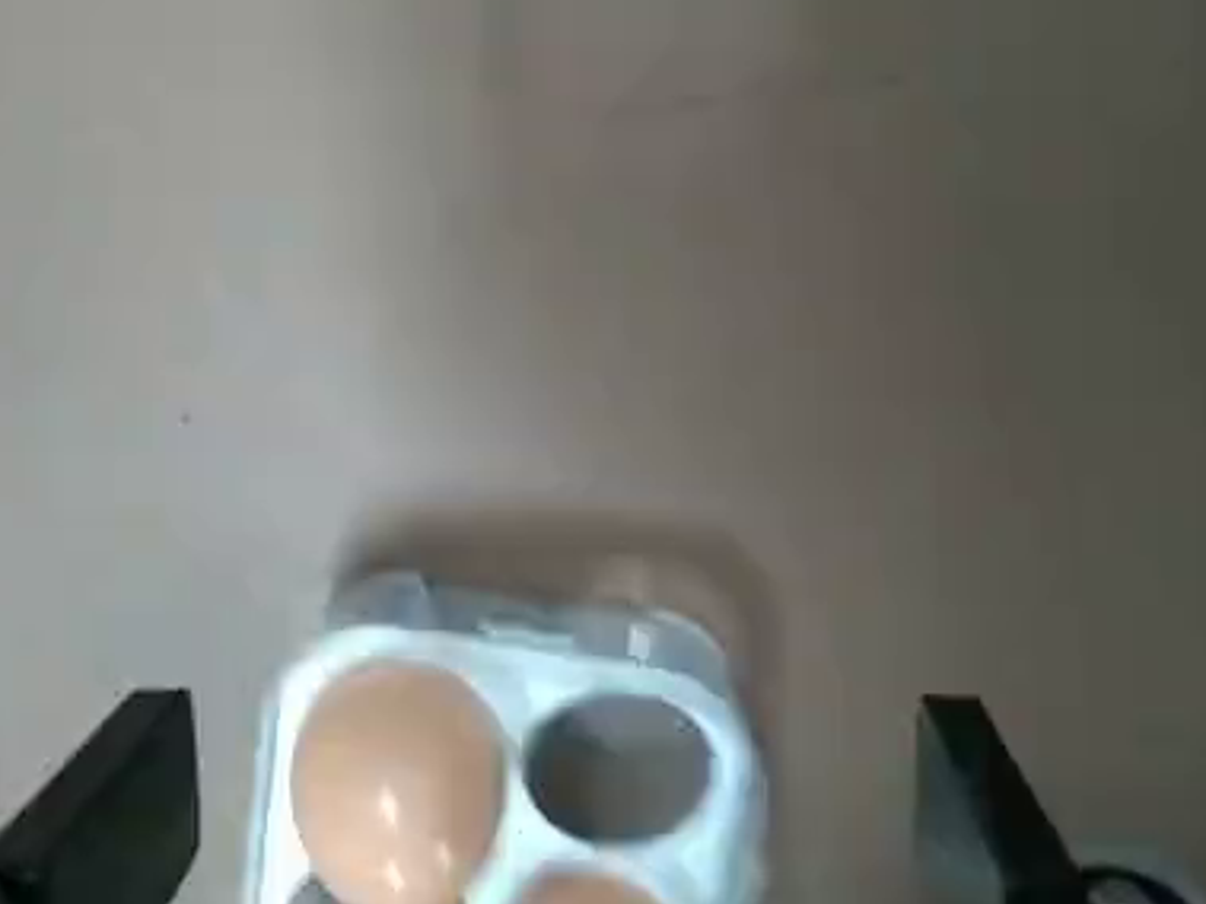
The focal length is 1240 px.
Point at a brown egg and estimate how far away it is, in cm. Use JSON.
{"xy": [402, 752], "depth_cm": 23.8}
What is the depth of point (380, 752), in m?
0.237
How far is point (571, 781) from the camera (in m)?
0.271
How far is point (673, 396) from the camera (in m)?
0.272
